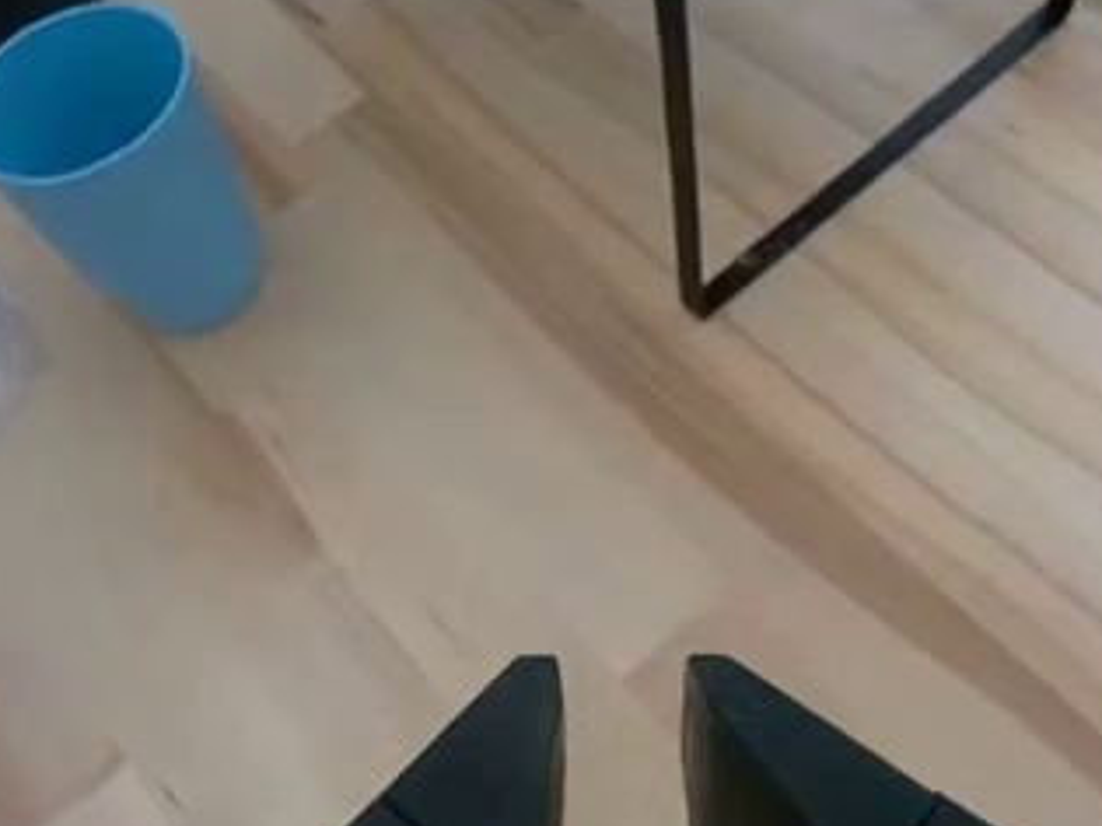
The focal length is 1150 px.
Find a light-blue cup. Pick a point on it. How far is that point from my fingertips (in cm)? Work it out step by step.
Where the fingertips would meet: at (644, 700), depth ≈ 10.9 cm
Light-blue cup: at (124, 162), depth ≈ 35.5 cm
Ahead = object depth − fingertip depth = 35.5 − 10.9 = 24.6 cm
Right of the fingertips ≈ -13.8 cm
Down from the fingertips ≈ -12.6 cm
Distance = √(ahead² + right² + down²) = √(24.6² + (-13.8)² + (-12.6)²) = 30.9 cm
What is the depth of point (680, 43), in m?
0.309
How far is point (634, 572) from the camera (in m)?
0.376
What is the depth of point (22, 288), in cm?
47.2
